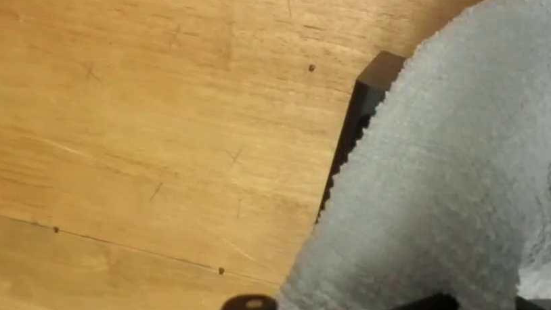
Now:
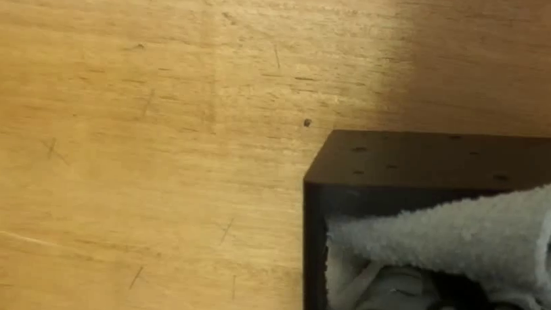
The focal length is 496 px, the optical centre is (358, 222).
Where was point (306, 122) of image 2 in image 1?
[310, 67]
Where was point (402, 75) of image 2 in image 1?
[400, 31]
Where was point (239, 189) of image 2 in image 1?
[248, 122]
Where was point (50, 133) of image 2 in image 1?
[89, 57]
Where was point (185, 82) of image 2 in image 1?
[207, 21]
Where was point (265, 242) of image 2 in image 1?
[267, 172]
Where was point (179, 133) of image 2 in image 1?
[199, 67]
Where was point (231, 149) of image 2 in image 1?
[244, 86]
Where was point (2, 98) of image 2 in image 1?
[50, 22]
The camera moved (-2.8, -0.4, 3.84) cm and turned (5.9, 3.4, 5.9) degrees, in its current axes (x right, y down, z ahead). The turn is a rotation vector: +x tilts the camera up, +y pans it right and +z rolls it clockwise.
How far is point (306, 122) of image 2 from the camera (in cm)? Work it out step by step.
Match in image 1: (310, 67)
Lens distortion: small
Without the rotation = (310, 67) rotated by (-5.9, -3.4, -5.9) degrees = (269, 127)
Parallax in x = 269 - 306 = -37 px
Pixels from centre = 269 - 358 = -89 px
Depth = (focal length · move right - pixels from centre · move ahead) / parallax = (496 · (-2.8) - (-89) · 3.84) / (-37) = (-1388.8 - (-341.76)) / (-37) = -1047.04 / (-37) = 28.3 cm
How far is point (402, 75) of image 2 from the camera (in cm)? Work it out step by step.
Match in image 1: (400, 31)
Lens distortion: small
Without the rotation = (400, 31) rotated by (-5.9, -3.4, -5.9) degrees = (353, 86)
Parallax in x = 353 - 402 = -49 px
Pixels from centre = 353 - 358 = -5 px
Depth = (focal length · move right - pixels from centre · move ahead) / parallax = (496 · (-2.8) - (-5) · 3.84) / (-49) = (-1388.8 - (-19.2)) / (-49) = -1369.6 / (-49) = 28.0 cm
